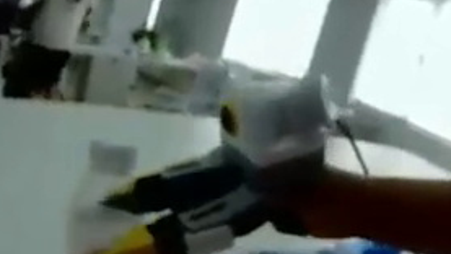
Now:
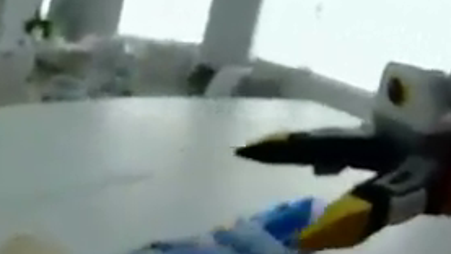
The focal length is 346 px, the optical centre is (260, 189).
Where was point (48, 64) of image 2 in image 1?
[149, 75]
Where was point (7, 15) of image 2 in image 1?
[114, 21]
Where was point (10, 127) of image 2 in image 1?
[126, 127]
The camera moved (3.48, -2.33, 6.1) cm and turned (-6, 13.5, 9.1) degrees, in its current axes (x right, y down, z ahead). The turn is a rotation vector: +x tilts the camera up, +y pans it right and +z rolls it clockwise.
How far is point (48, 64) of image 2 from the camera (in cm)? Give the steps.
Same point in image 1: (149, 75)
Lens distortion: too large to triangulate
Depth ≈ 280.3 cm
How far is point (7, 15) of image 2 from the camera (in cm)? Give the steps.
Same point in image 1: (114, 21)
Lens distortion: too large to triangulate
Depth ≈ 357.9 cm
